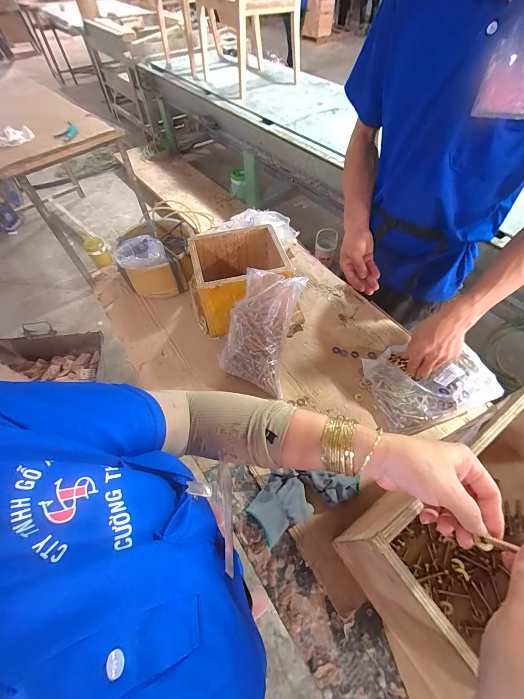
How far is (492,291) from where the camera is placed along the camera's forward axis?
21.74 inches

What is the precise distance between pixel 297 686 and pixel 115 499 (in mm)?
1274

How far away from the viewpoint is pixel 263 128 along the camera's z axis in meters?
1.878

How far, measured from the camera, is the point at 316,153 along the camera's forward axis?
1.630 meters

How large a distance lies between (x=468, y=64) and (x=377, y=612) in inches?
34.35

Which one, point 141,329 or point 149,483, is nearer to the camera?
point 149,483

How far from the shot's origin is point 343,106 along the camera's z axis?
6.832 feet

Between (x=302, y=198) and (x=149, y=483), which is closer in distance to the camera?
(x=149, y=483)

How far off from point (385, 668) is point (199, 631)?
40.5 centimetres

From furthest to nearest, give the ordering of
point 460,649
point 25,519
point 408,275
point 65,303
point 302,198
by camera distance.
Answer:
point 302,198 > point 65,303 > point 408,275 > point 460,649 > point 25,519

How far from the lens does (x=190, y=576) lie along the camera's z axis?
0.215m

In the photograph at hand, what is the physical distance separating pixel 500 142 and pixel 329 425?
1.857 feet

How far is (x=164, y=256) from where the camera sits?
0.763 m

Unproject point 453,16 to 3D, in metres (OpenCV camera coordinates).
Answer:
(0.300, -0.523, 0.459)

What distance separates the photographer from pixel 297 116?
1.931 m

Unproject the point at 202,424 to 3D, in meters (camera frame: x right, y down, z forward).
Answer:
(-0.066, 0.083, 0.323)

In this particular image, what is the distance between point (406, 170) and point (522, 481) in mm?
628

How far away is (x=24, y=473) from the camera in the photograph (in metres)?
0.176

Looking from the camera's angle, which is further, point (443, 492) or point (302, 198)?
point (302, 198)

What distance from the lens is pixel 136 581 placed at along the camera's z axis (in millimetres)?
186

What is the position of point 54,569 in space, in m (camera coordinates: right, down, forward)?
(-0.116, 0.123, 0.163)

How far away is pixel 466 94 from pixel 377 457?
1.996 ft

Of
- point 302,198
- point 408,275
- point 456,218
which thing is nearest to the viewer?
point 456,218
